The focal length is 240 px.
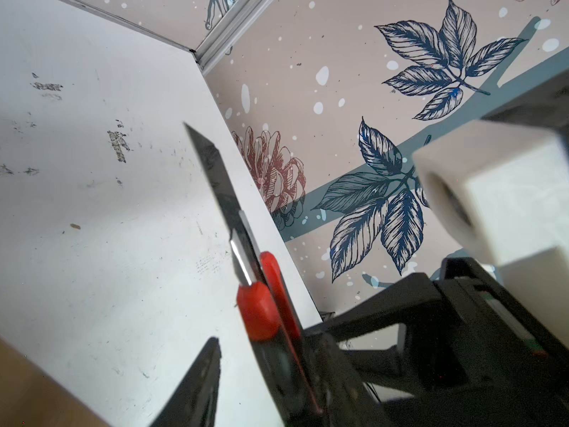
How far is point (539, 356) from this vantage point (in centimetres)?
9.2

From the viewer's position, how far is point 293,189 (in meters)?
0.62

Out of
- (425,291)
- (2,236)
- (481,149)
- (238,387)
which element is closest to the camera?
(481,149)

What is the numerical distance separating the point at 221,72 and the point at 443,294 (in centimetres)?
68.2

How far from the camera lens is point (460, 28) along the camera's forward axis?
41.9 cm

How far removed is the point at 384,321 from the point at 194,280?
289mm

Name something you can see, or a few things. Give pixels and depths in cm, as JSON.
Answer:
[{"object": "red-and-black utility knife", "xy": [258, 307], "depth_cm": 8.3}]

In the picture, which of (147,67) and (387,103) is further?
(387,103)

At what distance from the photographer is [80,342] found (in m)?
0.22

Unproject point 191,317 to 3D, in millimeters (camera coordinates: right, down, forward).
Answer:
(-126, 132, 319)

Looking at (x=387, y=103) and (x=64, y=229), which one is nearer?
(x=64, y=229)

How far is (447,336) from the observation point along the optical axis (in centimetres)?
11.7

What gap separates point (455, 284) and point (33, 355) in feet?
1.02

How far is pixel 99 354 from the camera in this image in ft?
0.74

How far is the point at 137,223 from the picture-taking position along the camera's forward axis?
0.30 metres

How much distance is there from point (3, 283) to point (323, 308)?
0.63 metres

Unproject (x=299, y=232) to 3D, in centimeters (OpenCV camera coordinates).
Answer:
(3.9, 4.7, 64.8)

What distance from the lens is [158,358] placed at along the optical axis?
267 mm
